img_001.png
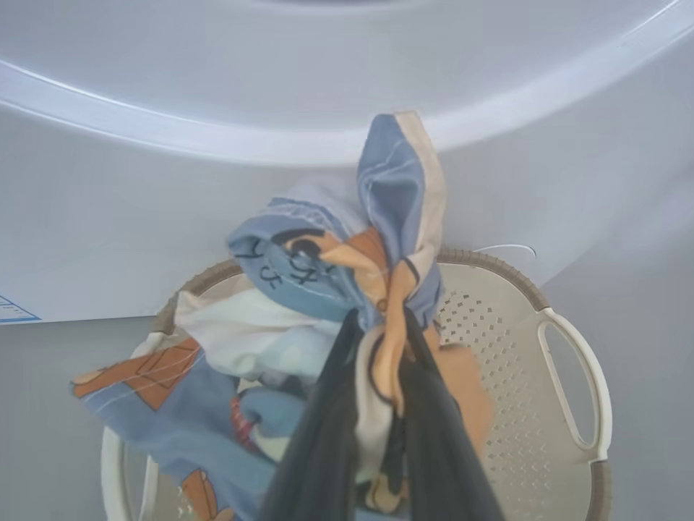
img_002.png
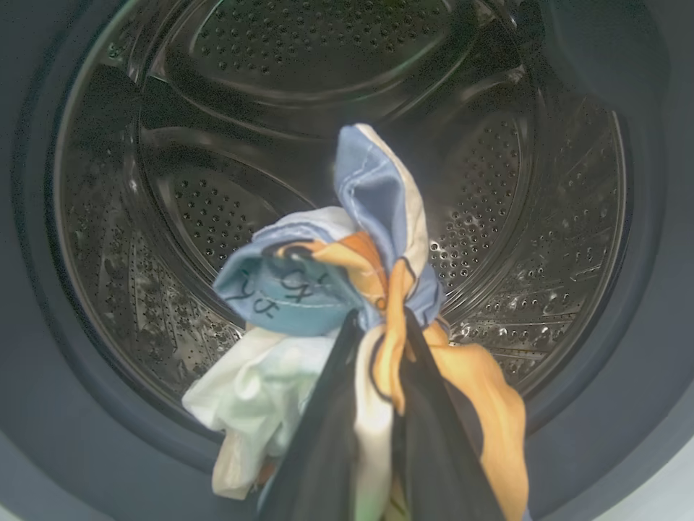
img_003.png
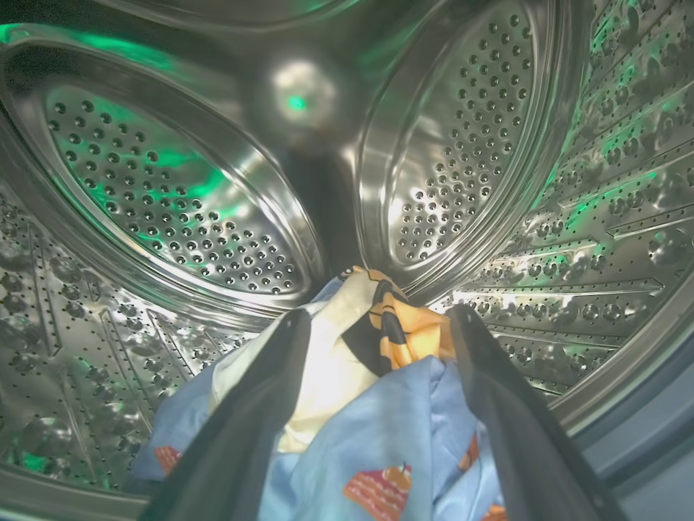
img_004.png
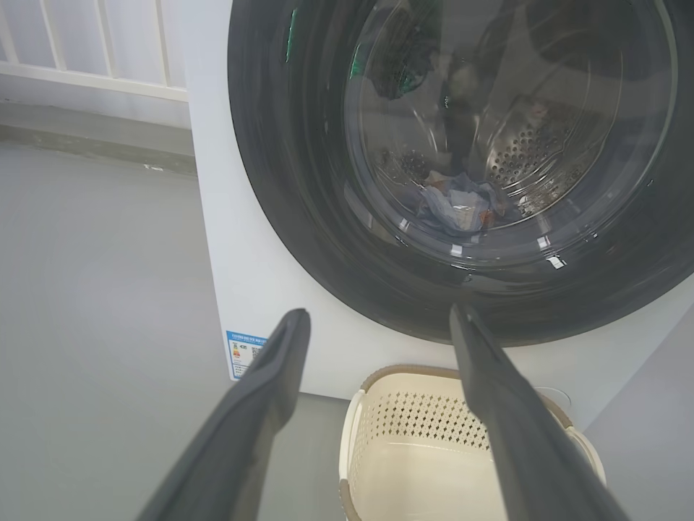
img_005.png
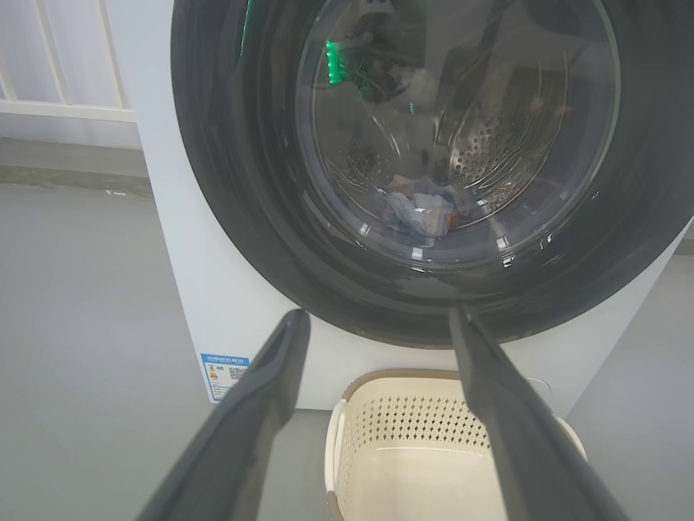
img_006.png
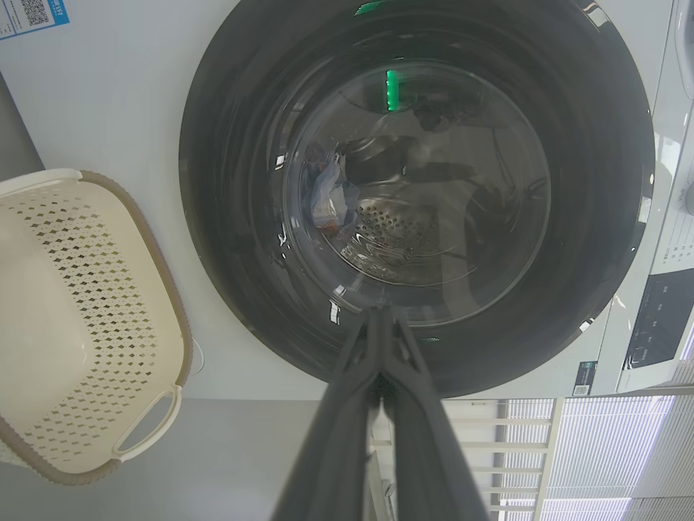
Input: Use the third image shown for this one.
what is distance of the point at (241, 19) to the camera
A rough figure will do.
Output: 297 mm.
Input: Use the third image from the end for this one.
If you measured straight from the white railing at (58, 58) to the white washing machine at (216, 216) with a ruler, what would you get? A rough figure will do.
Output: 1187 mm.
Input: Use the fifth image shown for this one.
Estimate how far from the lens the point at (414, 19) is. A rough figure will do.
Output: 299 mm.
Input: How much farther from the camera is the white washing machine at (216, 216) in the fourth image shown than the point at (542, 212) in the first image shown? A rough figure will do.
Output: 147 mm.
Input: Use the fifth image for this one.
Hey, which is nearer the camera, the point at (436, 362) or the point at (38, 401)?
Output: The point at (436, 362).
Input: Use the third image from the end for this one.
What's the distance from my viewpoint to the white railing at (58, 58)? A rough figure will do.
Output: 1165 mm.
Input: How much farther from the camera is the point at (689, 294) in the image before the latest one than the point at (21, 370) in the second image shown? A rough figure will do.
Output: 754 mm.
